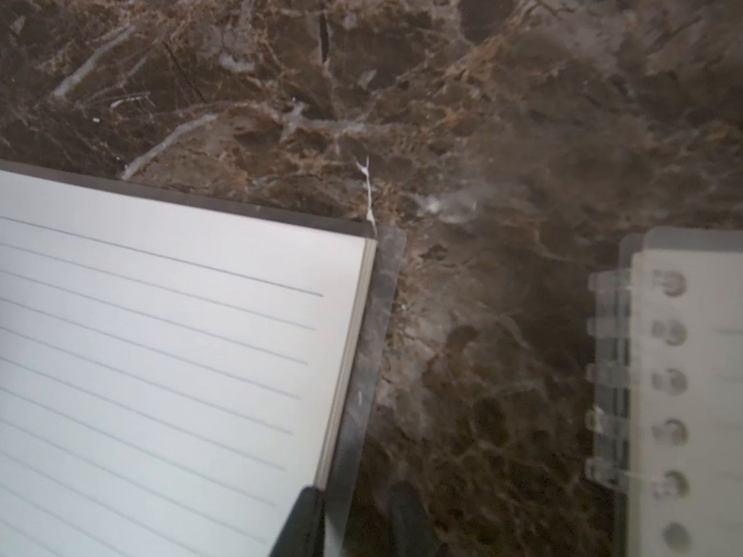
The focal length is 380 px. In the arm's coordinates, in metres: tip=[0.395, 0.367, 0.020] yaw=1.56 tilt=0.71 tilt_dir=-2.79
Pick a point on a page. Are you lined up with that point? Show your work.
Page: at (86, 455)
Where the gripper would land if lowered straight down: (361, 497)
Offset right in the image ≈ -0.088 m
Offset up in the image ≈ 0.004 m
Image right, in the arm's axes = (cos(yaw), sin(yaw)) = (cos(1.56), sin(1.56)) = (0.011, 1.000)
Image up, in the arm's axes = (-sin(yaw), cos(yaw)) = (-1.000, 0.011)
Move = offset right × image right + offset up × image up = -0.088 × (0.011, 1.000) + 0.004 × (-1.000, 0.011) = (-0.005, -0.088) m
New position = tip + move = (0.395, 0.367) + (-0.005, -0.088) = (0.390, 0.279) m
Length of the move = √((-0.005)² + (-0.088)²) = 0.088 m
Lined up (within 0.02 m)? 0.088 ≥ 0.02, so no
